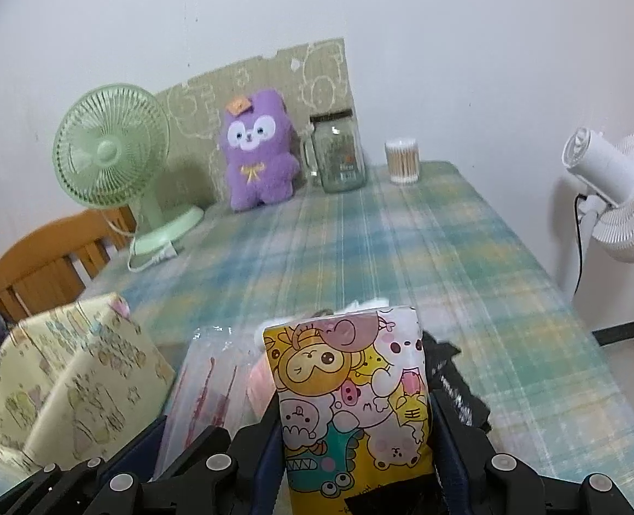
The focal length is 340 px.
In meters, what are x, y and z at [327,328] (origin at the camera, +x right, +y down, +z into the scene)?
(0.003, 0.022, 0.101)

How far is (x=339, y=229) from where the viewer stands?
0.449 metres

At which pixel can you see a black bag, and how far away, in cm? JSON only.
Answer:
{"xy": [449, 374], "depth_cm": 17.5}

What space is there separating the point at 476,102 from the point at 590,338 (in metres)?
0.547

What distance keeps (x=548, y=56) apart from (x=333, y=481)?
80.1cm

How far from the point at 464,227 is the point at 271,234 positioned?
0.269 m

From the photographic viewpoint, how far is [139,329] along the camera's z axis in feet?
0.809

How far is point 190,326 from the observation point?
0.345 meters

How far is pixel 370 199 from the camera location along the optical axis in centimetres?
51.8

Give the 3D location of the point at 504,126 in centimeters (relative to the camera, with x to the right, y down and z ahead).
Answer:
(37.5, -29.3, 59.0)

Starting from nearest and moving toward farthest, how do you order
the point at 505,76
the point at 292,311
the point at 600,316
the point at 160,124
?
1. the point at 292,311
2. the point at 160,124
3. the point at 505,76
4. the point at 600,316

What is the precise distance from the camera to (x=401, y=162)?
541 millimetres

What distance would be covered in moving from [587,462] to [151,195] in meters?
0.734

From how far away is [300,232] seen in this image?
473mm

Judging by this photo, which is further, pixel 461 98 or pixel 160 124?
pixel 461 98

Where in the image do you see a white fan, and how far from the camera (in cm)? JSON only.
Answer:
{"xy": [630, 193], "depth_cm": 41.3}

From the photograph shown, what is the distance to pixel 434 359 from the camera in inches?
7.13

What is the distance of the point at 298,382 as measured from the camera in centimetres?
9.6

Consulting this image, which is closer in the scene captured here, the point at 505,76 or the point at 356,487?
the point at 356,487

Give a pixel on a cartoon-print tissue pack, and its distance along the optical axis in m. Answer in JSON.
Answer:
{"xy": [355, 412], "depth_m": 0.091}
